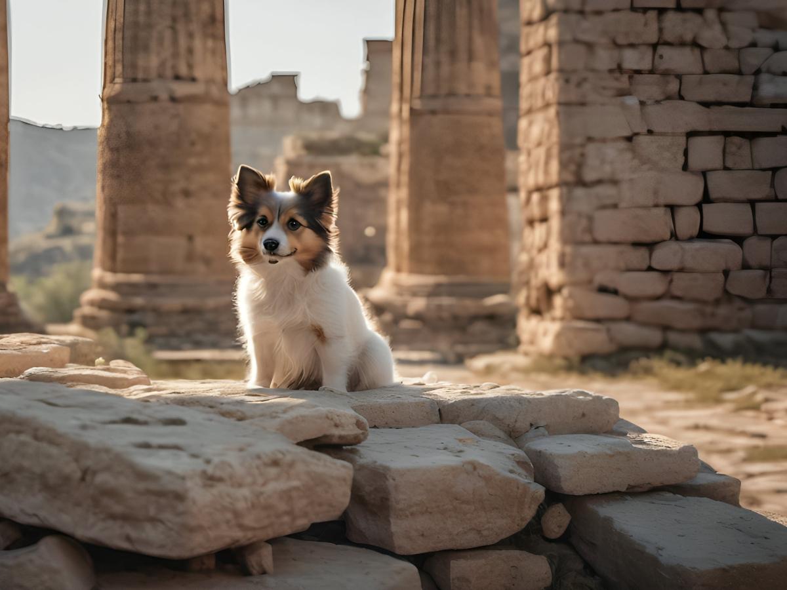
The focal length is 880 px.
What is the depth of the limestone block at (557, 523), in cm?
414.8
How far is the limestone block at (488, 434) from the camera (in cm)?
443.8
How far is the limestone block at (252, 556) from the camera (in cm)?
325.0
